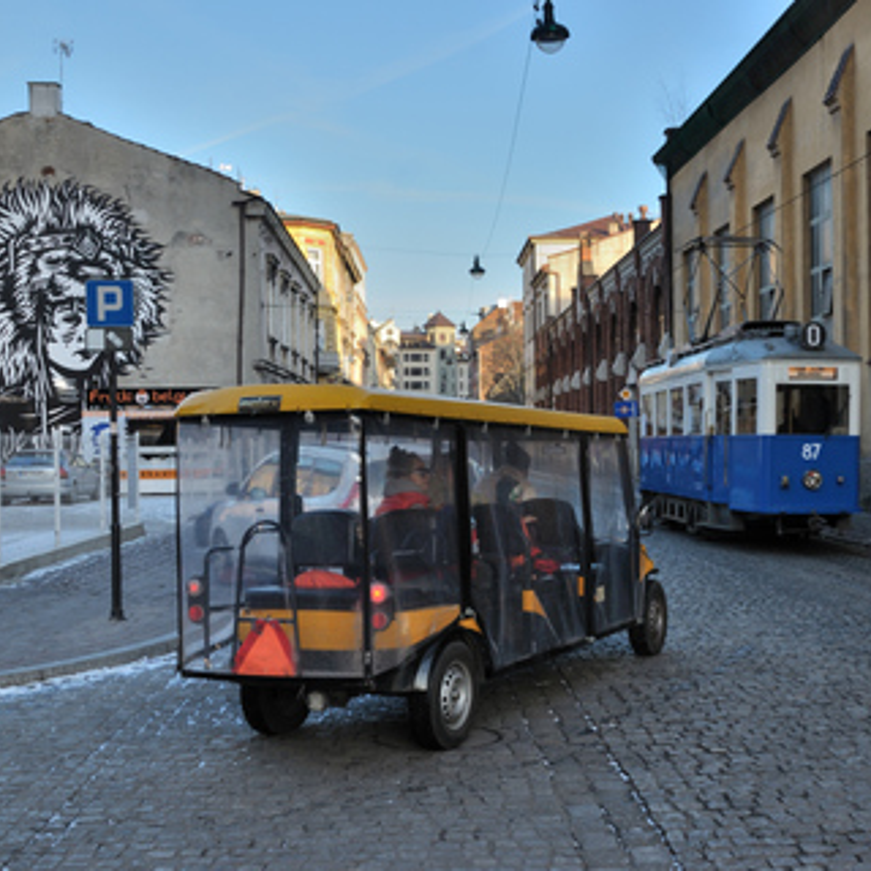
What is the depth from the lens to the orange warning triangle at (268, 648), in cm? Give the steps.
Opposite edges: (234, 658), (295, 658)
Real size across the view ~ 30.8 cm
Apparent size = 295 - 234 = 61 px
Focal length ~ 1120 px
Distance from the camera = focal length * real size / apparent size = 1120 * 30.8 / 61 = 565.5 cm
